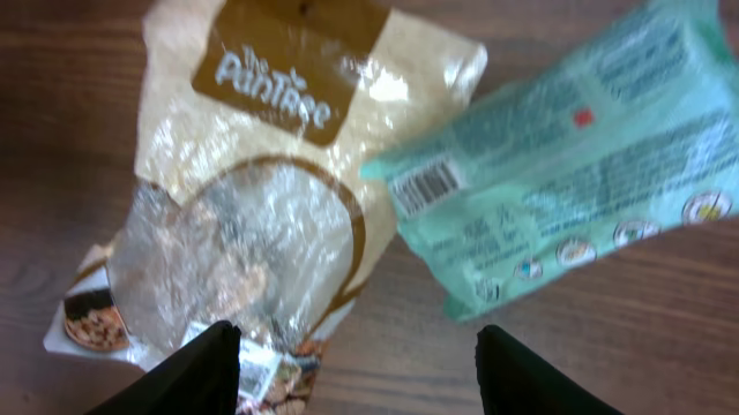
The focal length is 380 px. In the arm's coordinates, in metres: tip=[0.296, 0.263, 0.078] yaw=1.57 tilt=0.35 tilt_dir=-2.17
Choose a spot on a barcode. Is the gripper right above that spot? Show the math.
Barcode: pixel (419, 189)
Spot straight below the gripper: (413, 253)
Gap right in the image ≈ 0.002 m
Gap up in the image ≈ 0.028 m
Image right, in the arm's axes = (cos(yaw), sin(yaw)) = (cos(1.57), sin(1.57)) = (0.001, 1.000)
Image up, in the arm's axes = (-sin(yaw), cos(yaw)) = (-1.000, 0.001)
Move = gap right * image right + gap up * image up = 0.002 * (0.001, 1.000) + 0.028 * (-1.000, 0.001) = (-0.028, 0.002) m
Target = tip + move = (0.296, 0.263) + (-0.028, 0.002) = (0.268, 0.265) m
Length of the move = sqrt((-0.028)^2 + 0.002^2) = 0.028 m
Lined up (within 0.02 m)? 0.028 >= 0.02, so no
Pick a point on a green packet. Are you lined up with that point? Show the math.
Green packet: pixel (583, 163)
Spot straight below the gripper: (413, 253)
Gap right in the image ≈ 0.058 m
Gap up in the image ≈ 0.041 m
Image right, in the arm's axes = (cos(yaw), sin(yaw)) = (cos(1.57), sin(1.57)) = (0.001, 1.000)
Image up, in the arm's axes = (-sin(yaw), cos(yaw)) = (-1.000, 0.001)
Move = gap right * image right + gap up * image up = 0.058 * (0.001, 1.000) + 0.041 * (-1.000, 0.001) = (-0.041, 0.058) m
Target = tip + move = (0.296, 0.263) + (-0.041, 0.058) = (0.255, 0.321) m
Length of the move = sqrt((-0.041)^2 + 0.058^2) = 0.071 m
Lined up (within 0.02 m)? 0.071 >= 0.02, so no
